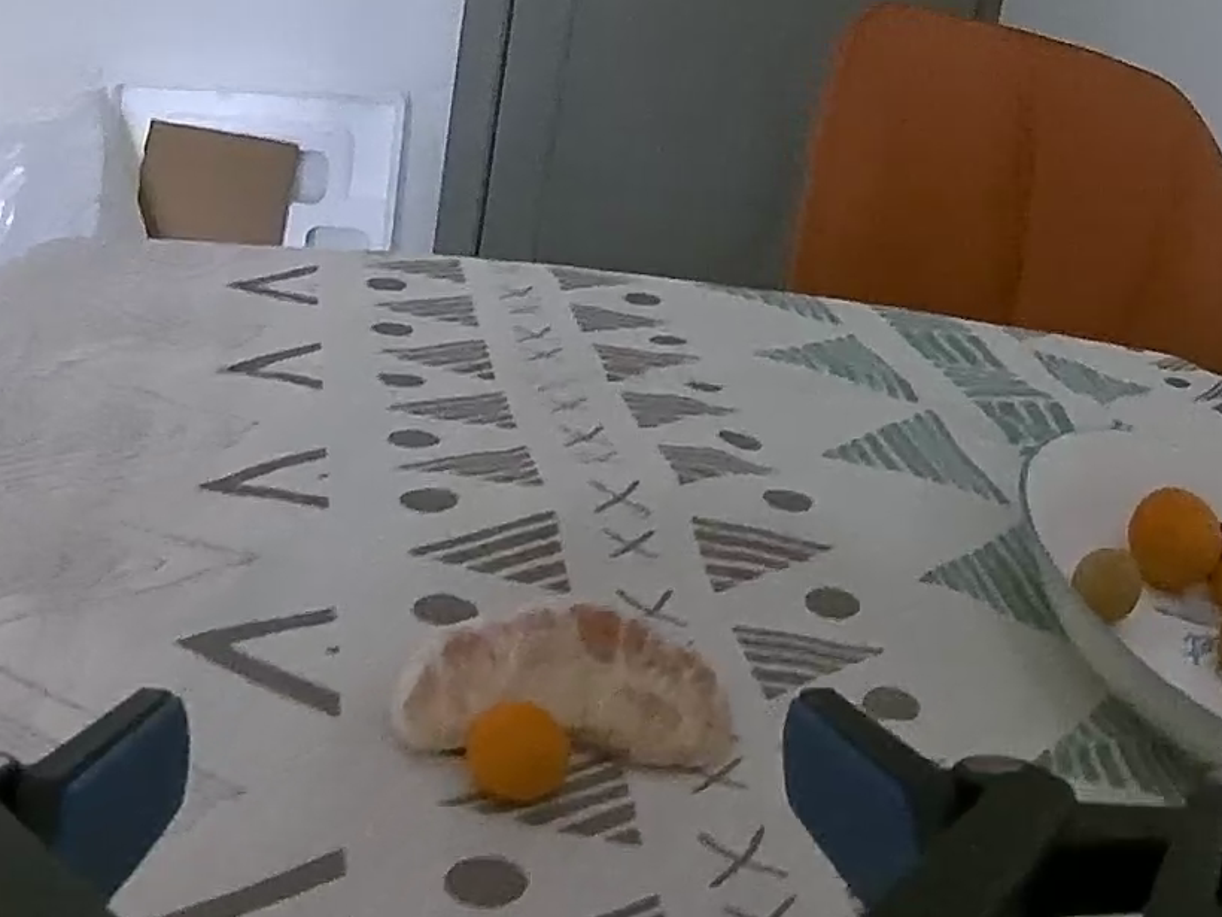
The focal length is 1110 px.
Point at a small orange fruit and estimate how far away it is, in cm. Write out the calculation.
Pixel: (517, 749)
Edge pixels: (503, 699), (532, 804)
Size in the image = sqrt((532 - 503)^2 + (804 - 699)^2) = 109 px
True size: about 2.6 cm
Depth = focal length * true size / size in the image = 1110 * 2.6 / 109 = 26.5 cm
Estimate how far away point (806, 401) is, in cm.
46.6
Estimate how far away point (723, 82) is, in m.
1.70
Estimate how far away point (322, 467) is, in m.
0.37
